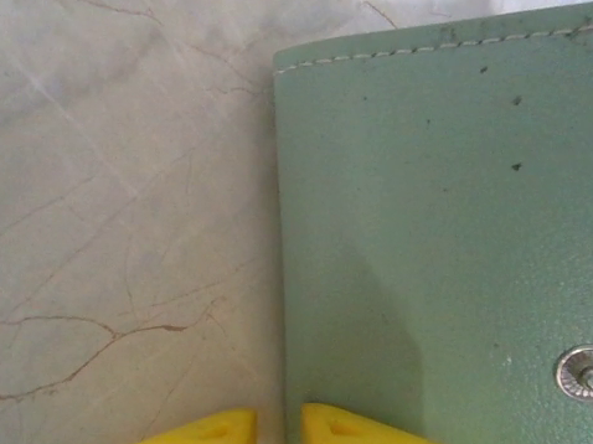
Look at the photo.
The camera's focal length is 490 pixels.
What depth would a depth sensor at the camera report for the spot at [297, 222] (millimetres)?
=> 86 millimeters
Along the viewing direction, how far away is the metal snap located at [587, 372] (millimetres)?
=> 72 millimeters
Can you tell how far the spot at [423, 161] is from the camera (millimetres)?
=> 76 millimeters
Find the real distance, not the image one, between the metal snap located at [587, 372] and the spot at [165, 117]. I need it in millimetres.
=> 75 millimeters
Estimate how far from the lens the spot at [422, 334] is. I need it in millimetres.
=> 79 millimeters
Estimate depth: the spot at [245, 336]. I need it in millimetres.
=> 90 millimeters
So how far away from us is the spot at [400, 442] in this picture (millimetres)?
=> 72 millimeters
